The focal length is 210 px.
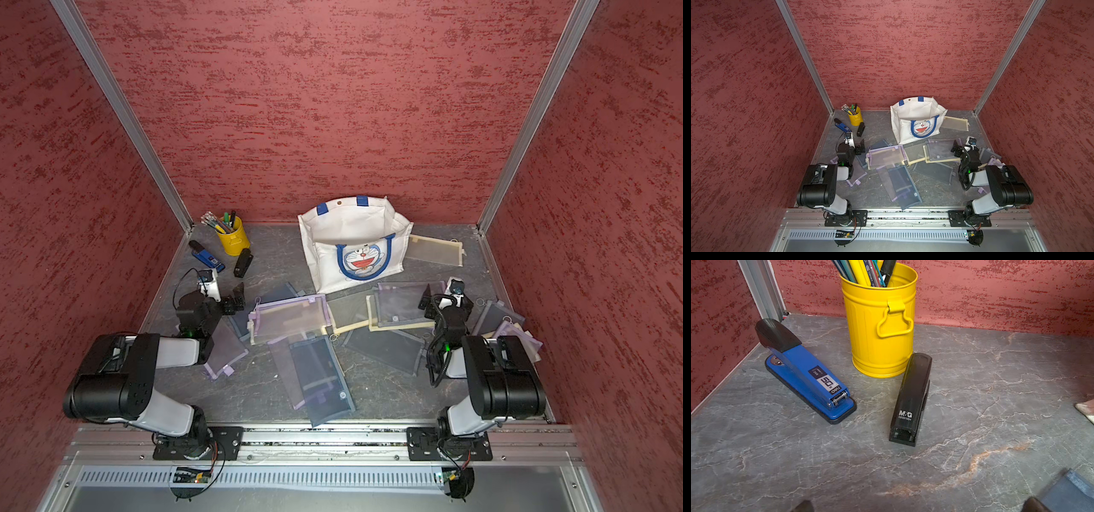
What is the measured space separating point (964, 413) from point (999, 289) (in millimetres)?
262

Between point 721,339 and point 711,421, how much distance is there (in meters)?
0.167

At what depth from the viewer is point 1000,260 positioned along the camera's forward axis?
34.7cm

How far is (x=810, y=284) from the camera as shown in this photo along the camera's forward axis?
0.426 metres

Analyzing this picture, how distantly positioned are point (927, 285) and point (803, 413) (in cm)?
29.9

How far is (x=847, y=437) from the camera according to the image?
0.234 meters

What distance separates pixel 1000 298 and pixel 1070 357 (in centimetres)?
16.1

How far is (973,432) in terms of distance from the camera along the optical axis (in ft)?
0.768

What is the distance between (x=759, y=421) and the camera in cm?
25.2

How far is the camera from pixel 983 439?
0.227 meters

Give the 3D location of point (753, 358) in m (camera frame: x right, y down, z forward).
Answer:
(-0.194, -0.036, 0.328)

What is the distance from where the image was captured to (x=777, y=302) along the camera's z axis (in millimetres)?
434

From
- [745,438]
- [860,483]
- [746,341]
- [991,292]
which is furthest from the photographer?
[746,341]

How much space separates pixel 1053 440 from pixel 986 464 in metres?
0.093

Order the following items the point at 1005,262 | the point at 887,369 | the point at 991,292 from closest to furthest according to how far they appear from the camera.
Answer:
the point at 887,369 < the point at 1005,262 < the point at 991,292

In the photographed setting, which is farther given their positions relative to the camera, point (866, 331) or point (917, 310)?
point (917, 310)

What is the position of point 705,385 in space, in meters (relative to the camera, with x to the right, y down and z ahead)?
(-0.267, 0.000, 0.342)

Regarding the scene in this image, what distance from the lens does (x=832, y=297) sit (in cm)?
43.2

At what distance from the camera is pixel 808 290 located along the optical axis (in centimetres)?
43.4

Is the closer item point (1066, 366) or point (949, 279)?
point (1066, 366)

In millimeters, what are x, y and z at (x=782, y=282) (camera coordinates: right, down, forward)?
(-204, -184, 432)

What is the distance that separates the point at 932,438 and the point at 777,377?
21.4 centimetres

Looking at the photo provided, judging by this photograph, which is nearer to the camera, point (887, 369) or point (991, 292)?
point (887, 369)
